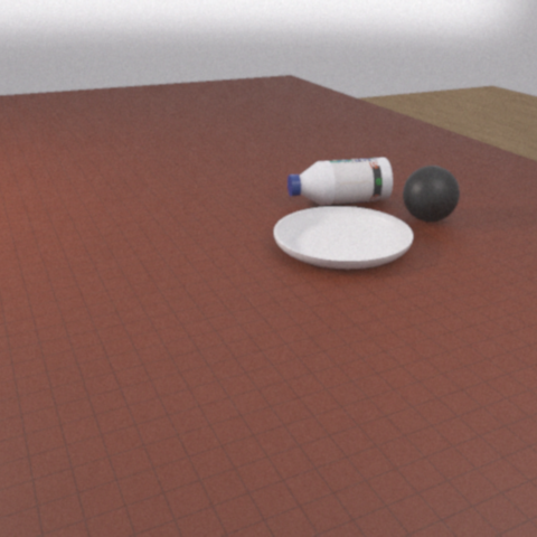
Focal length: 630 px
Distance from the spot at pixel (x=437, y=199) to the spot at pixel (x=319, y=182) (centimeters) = 16.4
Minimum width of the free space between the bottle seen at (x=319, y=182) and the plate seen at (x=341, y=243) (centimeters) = 3.4
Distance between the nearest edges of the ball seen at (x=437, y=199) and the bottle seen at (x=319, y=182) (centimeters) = 3.1
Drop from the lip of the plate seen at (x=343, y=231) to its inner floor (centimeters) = 1.7
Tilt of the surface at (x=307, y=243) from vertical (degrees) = 90
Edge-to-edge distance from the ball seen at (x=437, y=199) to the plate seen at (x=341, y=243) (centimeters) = 3.1
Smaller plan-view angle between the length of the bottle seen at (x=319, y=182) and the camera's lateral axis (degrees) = 12
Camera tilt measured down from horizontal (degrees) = 26
